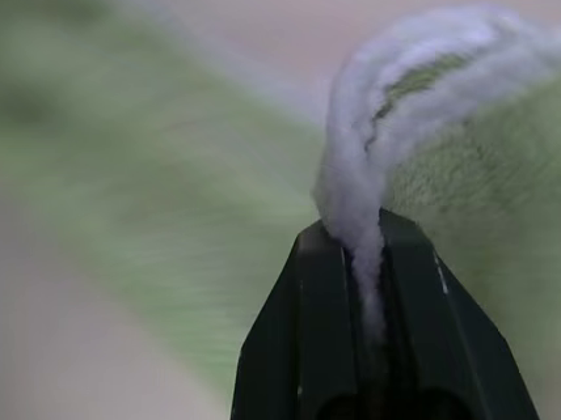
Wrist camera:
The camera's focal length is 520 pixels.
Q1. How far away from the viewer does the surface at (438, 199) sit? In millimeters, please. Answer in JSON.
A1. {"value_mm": 102}

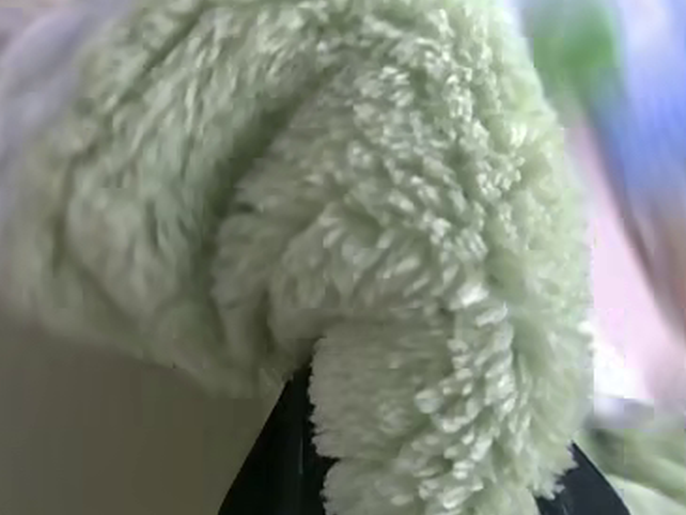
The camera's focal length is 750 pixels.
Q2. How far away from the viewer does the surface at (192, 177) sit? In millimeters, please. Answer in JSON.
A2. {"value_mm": 71}

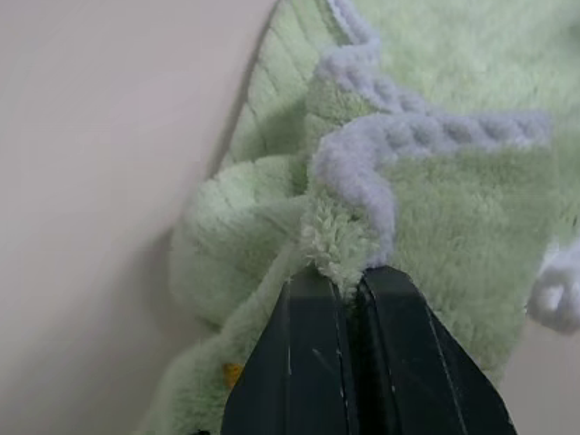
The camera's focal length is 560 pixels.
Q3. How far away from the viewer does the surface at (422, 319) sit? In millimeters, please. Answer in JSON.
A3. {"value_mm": 72}

